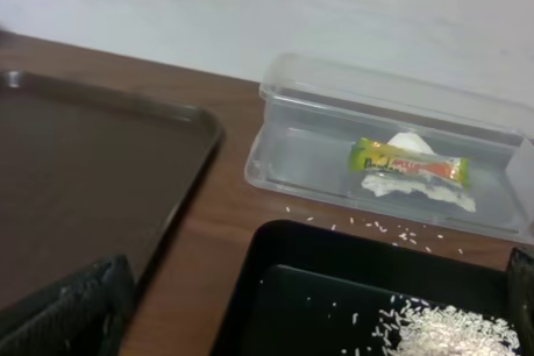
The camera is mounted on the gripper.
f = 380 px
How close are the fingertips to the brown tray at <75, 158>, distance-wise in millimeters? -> 359
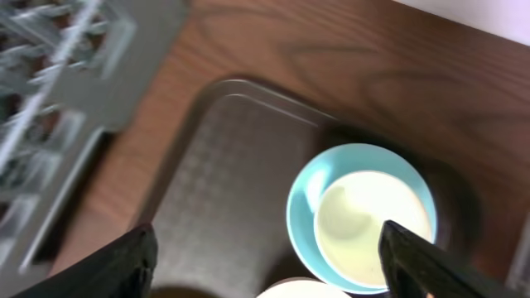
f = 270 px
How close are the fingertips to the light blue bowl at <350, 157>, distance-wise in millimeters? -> 143
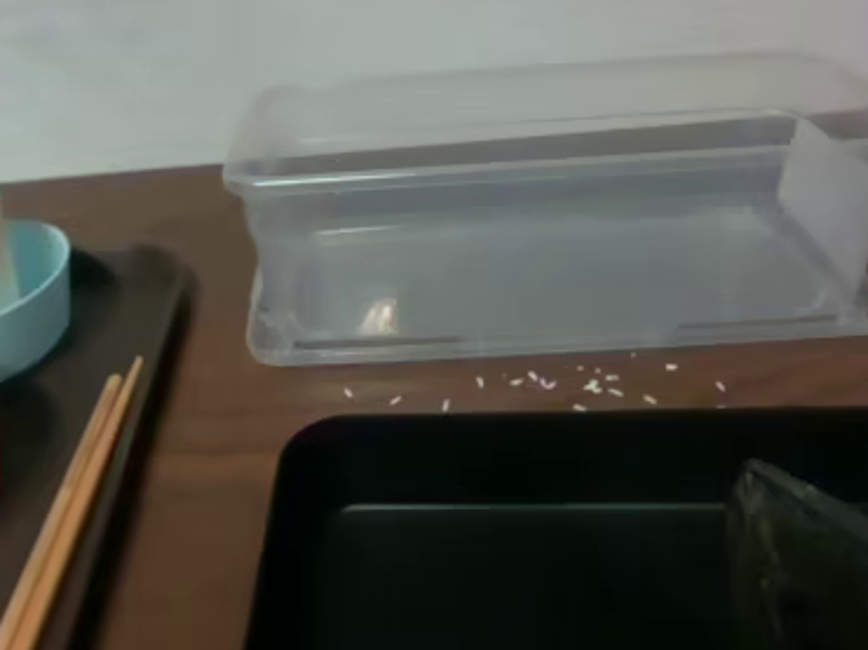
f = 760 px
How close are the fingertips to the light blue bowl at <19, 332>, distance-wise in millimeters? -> 328
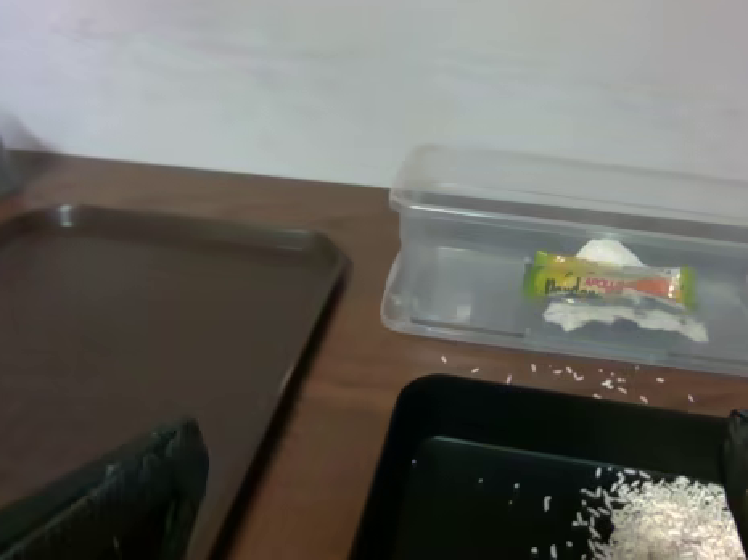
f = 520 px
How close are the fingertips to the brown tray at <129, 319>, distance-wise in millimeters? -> 361
